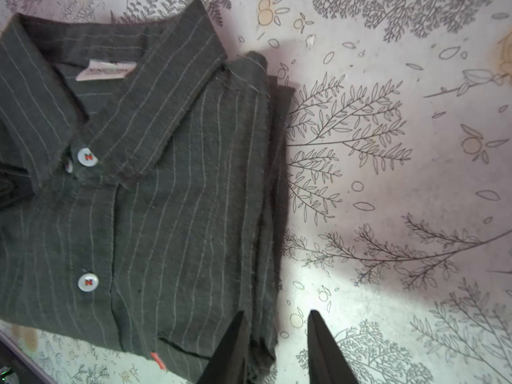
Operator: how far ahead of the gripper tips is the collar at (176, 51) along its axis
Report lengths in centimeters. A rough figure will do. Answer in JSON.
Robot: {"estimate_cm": 11}
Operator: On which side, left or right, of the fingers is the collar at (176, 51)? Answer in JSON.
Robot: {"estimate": "left"}
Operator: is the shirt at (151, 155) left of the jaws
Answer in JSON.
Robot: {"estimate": true}
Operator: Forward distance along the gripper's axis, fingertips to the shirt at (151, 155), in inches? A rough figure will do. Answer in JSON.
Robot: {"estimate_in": 3}
